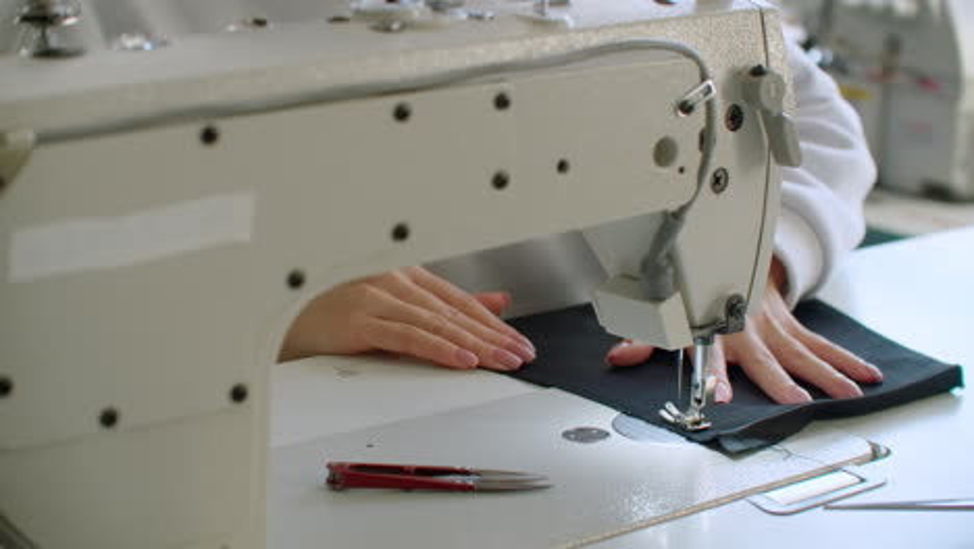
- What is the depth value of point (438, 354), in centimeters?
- Roughly 132.6cm
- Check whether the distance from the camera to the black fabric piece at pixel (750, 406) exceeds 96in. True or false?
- False
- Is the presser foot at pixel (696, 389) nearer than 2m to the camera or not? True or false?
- True
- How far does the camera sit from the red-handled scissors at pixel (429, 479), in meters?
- Roughly 1.161m
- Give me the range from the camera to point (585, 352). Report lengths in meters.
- Roughly 1.352m
